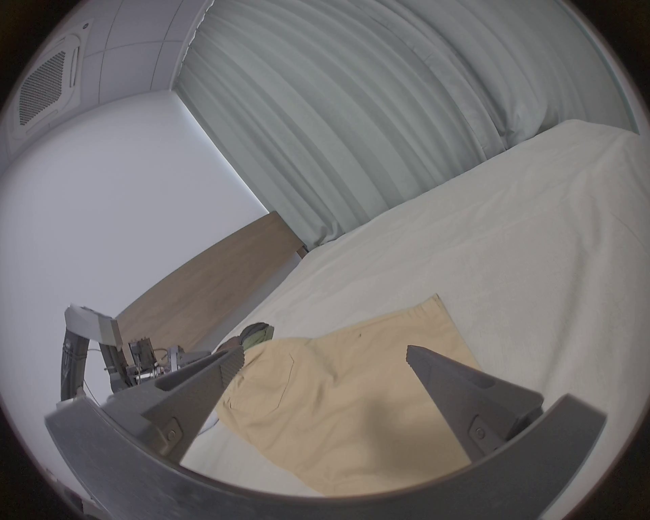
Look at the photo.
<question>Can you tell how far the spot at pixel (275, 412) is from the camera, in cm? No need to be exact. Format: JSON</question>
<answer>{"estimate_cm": 21}</answer>
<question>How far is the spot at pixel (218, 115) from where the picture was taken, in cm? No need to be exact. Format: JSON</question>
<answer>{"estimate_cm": 107}</answer>
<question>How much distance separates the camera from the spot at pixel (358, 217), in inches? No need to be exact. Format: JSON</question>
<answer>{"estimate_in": 46}</answer>
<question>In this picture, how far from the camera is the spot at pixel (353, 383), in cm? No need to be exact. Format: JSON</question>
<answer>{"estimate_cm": 21}</answer>
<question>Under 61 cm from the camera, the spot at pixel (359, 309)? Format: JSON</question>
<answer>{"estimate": true}</answer>
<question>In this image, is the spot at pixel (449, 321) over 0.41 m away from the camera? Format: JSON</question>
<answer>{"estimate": false}</answer>
